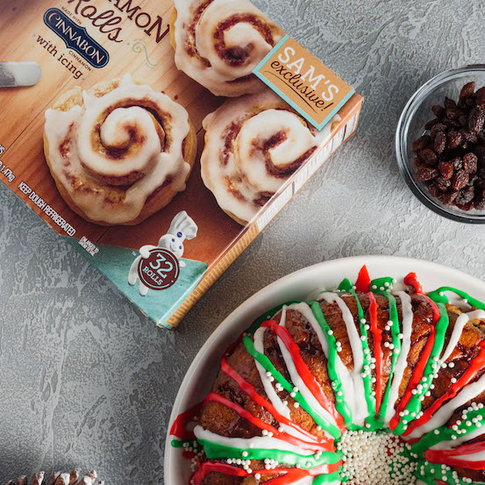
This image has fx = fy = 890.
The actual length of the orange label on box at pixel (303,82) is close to 5.9 cm.
